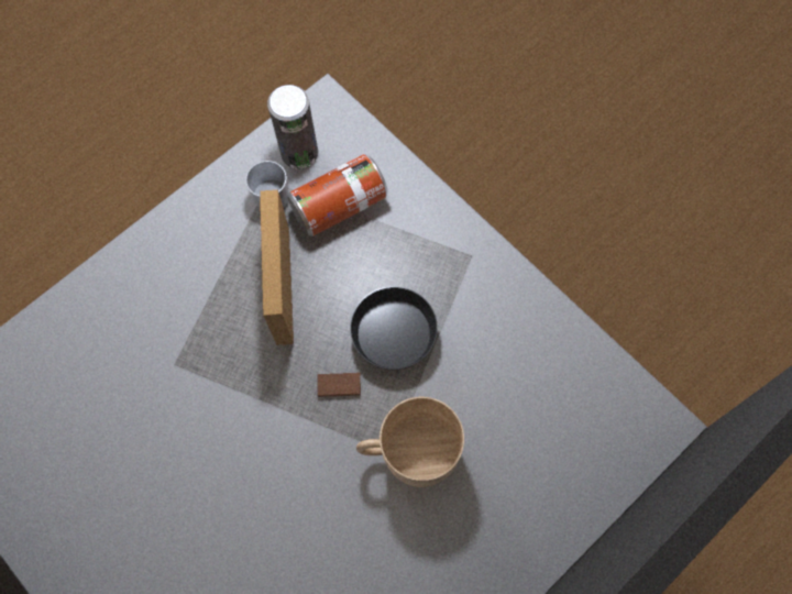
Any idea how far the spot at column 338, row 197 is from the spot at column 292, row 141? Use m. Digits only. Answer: 0.10
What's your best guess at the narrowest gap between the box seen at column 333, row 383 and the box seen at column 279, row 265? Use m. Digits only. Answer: 0.05
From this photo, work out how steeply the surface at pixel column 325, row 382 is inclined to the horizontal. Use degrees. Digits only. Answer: 0
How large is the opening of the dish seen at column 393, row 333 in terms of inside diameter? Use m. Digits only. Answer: 0.11
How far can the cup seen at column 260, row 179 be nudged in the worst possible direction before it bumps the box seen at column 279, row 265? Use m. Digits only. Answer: 0.02
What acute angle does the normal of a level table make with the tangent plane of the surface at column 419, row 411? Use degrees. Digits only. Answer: 6
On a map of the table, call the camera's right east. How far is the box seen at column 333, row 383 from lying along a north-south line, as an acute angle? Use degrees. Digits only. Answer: 90
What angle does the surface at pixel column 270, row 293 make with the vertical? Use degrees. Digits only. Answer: 90
